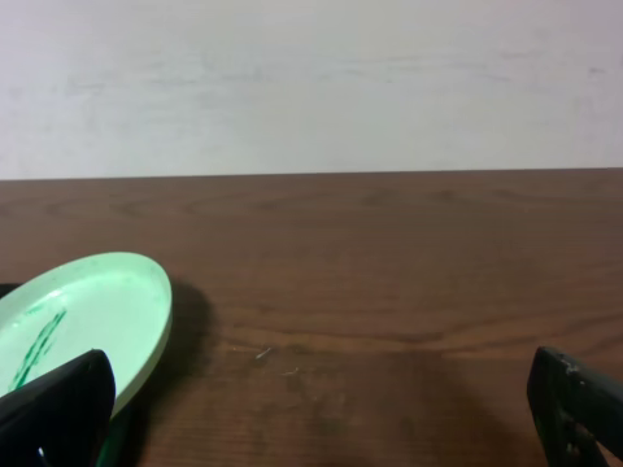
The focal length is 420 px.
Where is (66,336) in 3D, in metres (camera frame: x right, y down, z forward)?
(-0.192, 0.081, 0.329)

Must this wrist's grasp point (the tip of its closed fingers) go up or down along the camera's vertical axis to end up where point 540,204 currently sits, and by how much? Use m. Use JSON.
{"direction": "up", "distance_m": 0.070}

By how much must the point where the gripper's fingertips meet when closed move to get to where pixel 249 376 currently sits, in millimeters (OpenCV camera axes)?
(-45, 71, 214)

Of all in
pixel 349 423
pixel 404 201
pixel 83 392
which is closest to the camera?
pixel 83 392

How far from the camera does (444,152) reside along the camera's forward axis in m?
0.586

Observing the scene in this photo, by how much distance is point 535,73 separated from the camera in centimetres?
52.1

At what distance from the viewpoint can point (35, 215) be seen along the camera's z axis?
560mm

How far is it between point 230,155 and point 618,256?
48.7 centimetres

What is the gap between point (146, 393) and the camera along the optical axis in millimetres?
302

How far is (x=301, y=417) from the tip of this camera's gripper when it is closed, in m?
0.202

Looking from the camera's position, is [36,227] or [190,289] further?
[36,227]

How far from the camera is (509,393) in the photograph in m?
0.281

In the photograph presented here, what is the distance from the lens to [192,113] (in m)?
0.588

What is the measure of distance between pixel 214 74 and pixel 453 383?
471 mm

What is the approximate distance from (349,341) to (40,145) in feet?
1.904

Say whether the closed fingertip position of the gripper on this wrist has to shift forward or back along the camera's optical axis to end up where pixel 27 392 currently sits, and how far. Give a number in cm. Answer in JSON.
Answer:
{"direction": "back", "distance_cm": 2.0}

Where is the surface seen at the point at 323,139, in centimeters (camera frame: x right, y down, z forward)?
(1.7, -13.2, 59.1)

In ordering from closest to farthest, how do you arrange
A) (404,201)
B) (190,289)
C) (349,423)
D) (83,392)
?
(83,392), (349,423), (190,289), (404,201)

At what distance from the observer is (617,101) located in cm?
52.9

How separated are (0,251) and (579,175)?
2.412ft

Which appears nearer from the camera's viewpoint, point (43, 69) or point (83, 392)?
point (83, 392)

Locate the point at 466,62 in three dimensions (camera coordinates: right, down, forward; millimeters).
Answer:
(194, -214, 523)

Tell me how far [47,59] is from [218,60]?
0.239m

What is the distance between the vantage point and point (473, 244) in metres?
0.438

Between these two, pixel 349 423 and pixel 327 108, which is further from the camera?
pixel 327 108

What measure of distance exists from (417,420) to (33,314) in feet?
1.049

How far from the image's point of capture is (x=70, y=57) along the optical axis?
563mm
